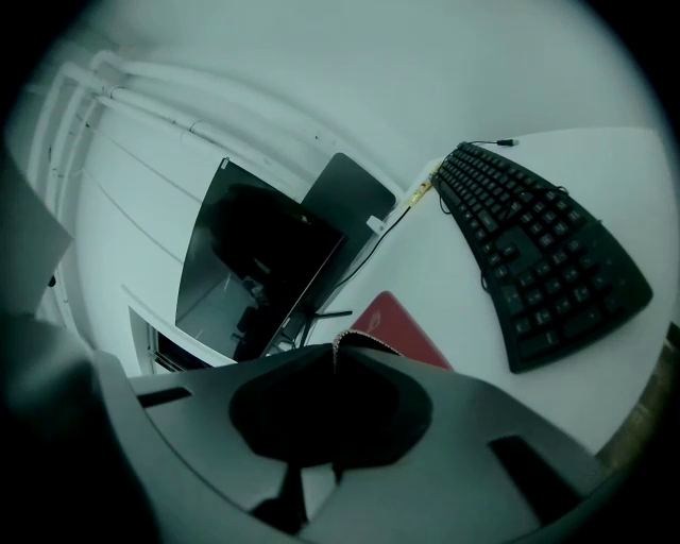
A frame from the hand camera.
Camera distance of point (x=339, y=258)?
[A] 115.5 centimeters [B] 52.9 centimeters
B

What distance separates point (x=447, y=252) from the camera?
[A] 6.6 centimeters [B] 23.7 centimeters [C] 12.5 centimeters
B

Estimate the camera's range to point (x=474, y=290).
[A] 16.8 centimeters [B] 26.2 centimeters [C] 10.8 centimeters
A

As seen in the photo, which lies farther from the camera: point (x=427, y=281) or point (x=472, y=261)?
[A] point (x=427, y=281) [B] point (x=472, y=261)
A

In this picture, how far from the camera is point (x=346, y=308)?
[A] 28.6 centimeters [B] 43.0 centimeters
B

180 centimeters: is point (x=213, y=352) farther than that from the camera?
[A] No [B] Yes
A

